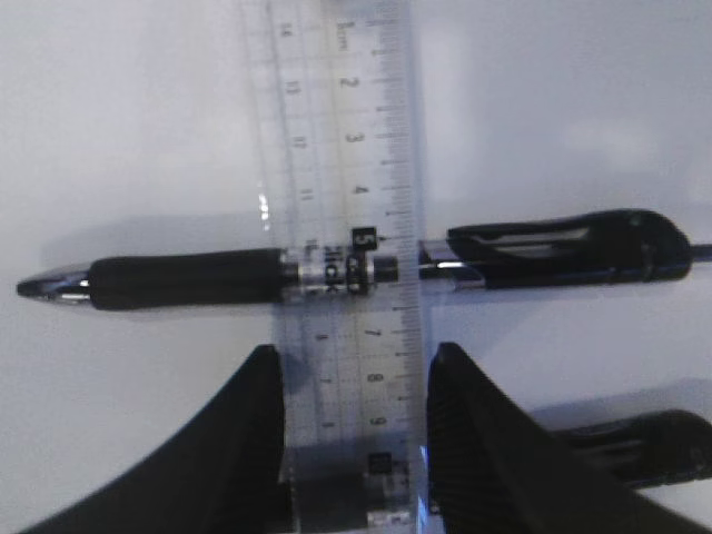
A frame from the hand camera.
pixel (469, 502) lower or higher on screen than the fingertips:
lower
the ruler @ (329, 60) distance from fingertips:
63 mm
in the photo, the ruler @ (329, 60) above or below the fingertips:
above
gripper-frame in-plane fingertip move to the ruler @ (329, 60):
left 4 mm; up 62 mm
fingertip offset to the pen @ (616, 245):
right 55 mm; up 26 mm; forward 2 mm
